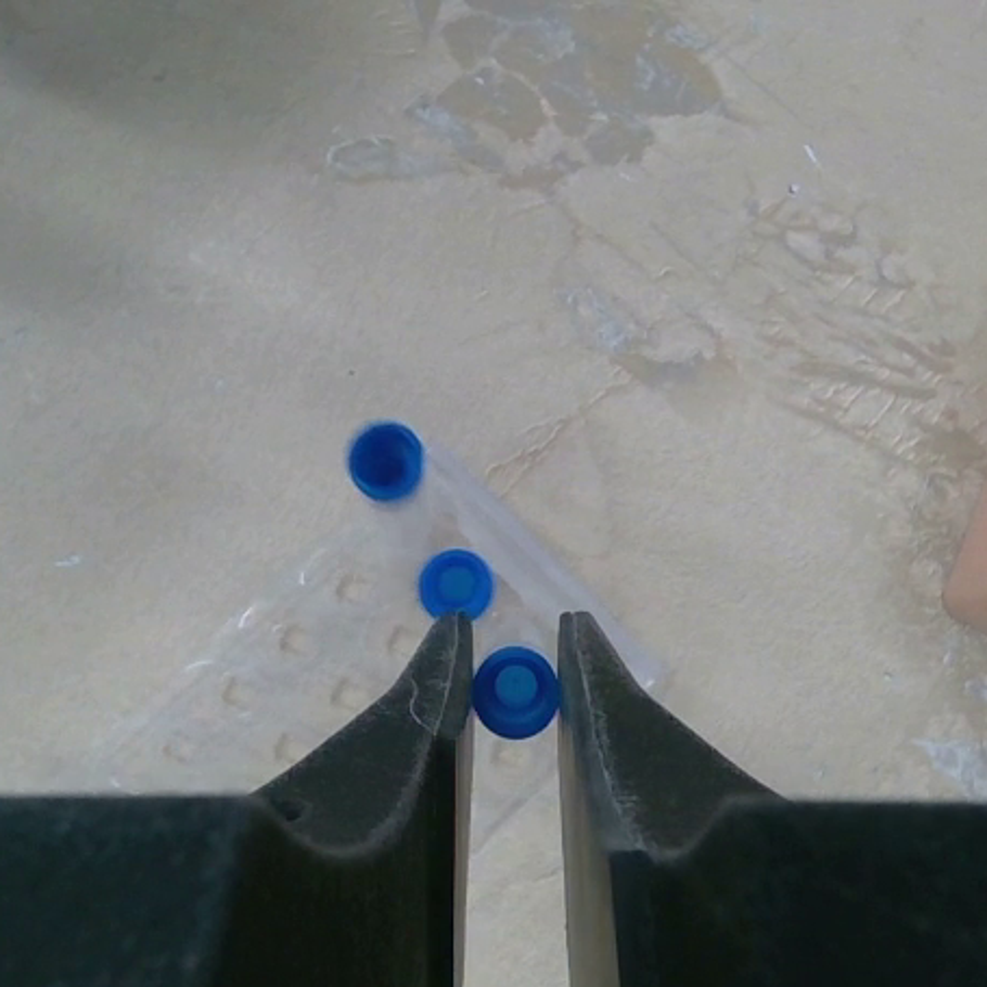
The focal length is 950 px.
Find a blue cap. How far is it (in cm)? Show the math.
Location: (473, 584)
Edges: (419, 584), (493, 584)
Size in the image = 493 − 419 = 74 px
Real size ≈ 1.3 cm
Distance from the camera = focal length × real size ÷ size in the image = 950 × 1.3 ÷ 74 = 16.7 cm
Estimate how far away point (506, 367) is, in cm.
25.6
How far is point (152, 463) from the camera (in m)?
0.24
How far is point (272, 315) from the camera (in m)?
0.25
